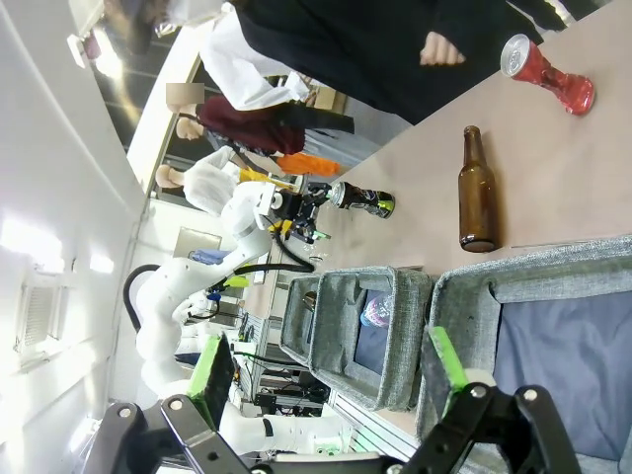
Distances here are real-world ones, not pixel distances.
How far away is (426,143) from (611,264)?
1.587ft

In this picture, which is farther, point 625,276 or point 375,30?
point 375,30

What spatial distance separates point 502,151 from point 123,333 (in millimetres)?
5093

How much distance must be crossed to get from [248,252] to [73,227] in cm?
276.3

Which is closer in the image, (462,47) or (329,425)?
(462,47)

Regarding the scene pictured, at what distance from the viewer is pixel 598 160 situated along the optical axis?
11.92 inches

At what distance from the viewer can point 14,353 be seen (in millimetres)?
1849

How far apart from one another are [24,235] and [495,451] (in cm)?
283.1

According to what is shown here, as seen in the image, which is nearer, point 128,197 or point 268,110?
point 268,110

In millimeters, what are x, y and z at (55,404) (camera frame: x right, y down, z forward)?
(-2451, 1510, 2491)

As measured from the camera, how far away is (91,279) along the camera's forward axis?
3.349 metres

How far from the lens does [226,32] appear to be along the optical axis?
107.2 centimetres

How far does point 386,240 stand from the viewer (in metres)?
0.753

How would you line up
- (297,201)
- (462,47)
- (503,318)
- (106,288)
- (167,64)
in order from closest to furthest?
(503,318), (462,47), (297,201), (106,288), (167,64)

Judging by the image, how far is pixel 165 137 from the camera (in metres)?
4.752

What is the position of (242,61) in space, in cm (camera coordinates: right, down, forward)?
(-26.7, -65.2, 115.9)

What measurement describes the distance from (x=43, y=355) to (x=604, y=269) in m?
3.427

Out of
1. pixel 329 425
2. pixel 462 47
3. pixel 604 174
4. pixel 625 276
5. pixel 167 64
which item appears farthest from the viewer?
pixel 167 64

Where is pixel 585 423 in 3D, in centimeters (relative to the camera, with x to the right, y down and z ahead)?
(26.0, 17.4, 24.5)

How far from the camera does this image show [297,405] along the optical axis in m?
2.233

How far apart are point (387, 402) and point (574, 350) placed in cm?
27.2

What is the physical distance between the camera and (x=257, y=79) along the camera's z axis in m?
1.184

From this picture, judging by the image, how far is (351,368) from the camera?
71.7cm
